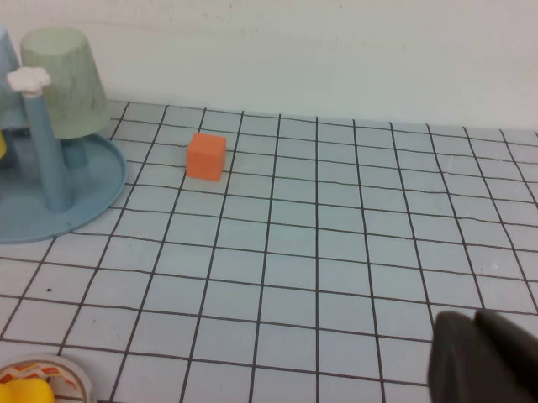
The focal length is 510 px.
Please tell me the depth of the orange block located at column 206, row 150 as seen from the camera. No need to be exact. I'd estimate 54 centimeters.
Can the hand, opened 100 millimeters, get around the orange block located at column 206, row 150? yes
